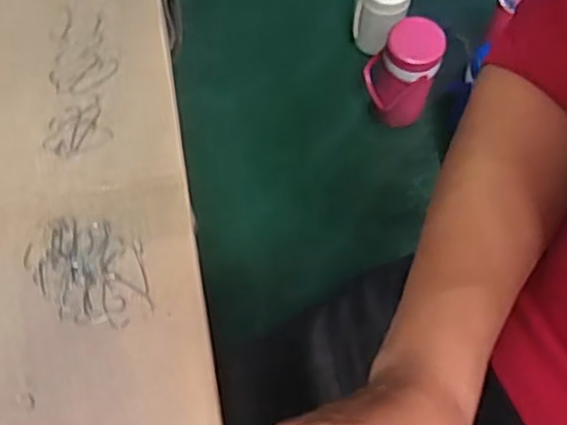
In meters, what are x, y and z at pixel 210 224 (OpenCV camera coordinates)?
(-0.145, 0.026, 1.283)

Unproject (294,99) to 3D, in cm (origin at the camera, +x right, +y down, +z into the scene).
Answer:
(2.2, -25.2, 152.8)

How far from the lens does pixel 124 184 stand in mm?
443

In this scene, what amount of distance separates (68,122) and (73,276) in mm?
121

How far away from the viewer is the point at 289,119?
4.878 ft

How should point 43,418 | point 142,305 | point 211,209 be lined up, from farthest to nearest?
point 211,209, point 142,305, point 43,418

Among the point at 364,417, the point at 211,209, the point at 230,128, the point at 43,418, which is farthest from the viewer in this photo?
the point at 230,128

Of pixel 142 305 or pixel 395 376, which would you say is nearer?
pixel 395 376

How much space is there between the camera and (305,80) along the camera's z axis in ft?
5.129

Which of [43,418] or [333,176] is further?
[333,176]

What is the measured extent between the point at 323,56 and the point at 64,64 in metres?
1.160

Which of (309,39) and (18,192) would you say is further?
(309,39)

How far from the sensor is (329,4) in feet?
5.421

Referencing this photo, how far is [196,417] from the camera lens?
37.5 centimetres

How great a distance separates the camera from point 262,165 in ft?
4.573

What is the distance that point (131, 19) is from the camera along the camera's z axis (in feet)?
1.680

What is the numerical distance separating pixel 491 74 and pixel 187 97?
121.1 centimetres

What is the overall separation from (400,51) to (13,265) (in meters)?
1.005

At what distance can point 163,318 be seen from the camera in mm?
401

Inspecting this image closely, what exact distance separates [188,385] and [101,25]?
28.9 cm

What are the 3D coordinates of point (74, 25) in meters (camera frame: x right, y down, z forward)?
(-0.160, -0.141, 0.505)

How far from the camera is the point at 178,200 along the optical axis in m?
0.442

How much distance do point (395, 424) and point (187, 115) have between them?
128.6cm
